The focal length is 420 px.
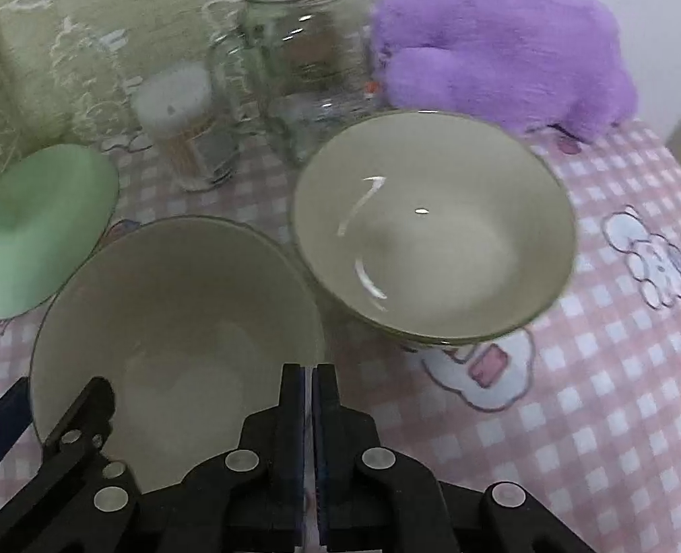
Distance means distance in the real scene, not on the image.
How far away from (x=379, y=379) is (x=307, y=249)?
0.081 meters

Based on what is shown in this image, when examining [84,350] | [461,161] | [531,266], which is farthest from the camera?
[461,161]

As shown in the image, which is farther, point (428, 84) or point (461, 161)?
point (428, 84)

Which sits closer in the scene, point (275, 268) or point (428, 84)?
point (275, 268)

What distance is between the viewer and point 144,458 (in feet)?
0.485

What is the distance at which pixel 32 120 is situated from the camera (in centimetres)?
28.5

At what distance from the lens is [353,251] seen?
199 millimetres

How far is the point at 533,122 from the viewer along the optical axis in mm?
268

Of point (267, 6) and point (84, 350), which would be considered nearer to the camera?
point (84, 350)

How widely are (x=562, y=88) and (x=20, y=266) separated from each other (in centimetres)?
41.2

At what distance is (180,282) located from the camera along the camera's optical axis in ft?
0.564

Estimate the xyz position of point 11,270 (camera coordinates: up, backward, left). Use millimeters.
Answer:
(4, -231, 236)

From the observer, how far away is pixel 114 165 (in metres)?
0.302

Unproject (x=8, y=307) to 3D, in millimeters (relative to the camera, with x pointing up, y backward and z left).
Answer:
(-24, -230, 239)

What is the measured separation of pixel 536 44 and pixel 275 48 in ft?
0.584

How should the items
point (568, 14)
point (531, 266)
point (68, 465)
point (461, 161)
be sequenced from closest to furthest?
point (68, 465) → point (531, 266) → point (461, 161) → point (568, 14)

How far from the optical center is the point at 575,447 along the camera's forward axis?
0.578ft

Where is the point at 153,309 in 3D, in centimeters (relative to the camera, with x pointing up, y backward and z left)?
(-1.5, -17.0, 8.2)

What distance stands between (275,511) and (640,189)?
1.094 ft

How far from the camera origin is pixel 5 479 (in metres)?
0.172

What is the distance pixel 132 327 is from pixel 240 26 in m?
0.171

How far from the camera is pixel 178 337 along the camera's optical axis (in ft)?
0.558

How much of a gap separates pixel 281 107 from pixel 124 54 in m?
0.160
